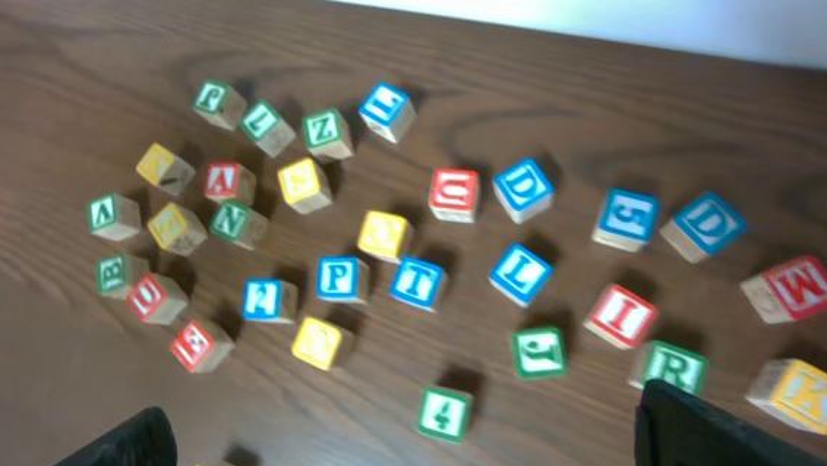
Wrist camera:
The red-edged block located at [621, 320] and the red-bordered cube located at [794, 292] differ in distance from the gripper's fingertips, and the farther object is the red-bordered cube.
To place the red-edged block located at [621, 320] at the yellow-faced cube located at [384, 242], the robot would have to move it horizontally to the left in the image.
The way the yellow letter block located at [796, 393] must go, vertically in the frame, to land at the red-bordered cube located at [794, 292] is up.
